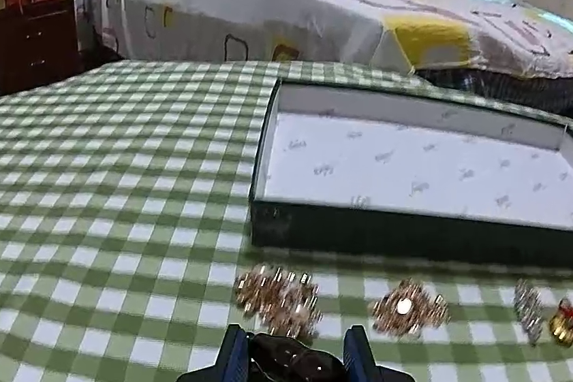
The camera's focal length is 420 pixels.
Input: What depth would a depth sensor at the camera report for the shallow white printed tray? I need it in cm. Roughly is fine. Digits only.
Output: 35
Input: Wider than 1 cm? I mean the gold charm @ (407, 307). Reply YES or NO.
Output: YES.
